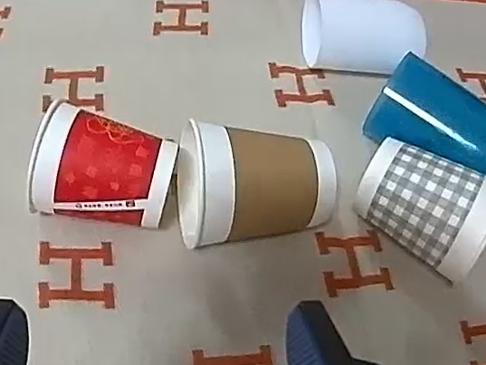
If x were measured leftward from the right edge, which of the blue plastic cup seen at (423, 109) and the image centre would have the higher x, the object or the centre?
the centre
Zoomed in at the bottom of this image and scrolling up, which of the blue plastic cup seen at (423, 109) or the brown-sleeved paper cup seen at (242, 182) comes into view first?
the brown-sleeved paper cup
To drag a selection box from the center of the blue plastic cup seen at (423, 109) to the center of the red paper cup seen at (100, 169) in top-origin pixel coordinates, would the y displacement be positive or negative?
positive
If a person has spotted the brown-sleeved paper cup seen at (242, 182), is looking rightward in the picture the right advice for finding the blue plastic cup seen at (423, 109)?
yes
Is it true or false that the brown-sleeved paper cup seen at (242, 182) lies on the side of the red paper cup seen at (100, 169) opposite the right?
false
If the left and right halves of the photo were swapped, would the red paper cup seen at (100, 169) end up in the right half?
yes
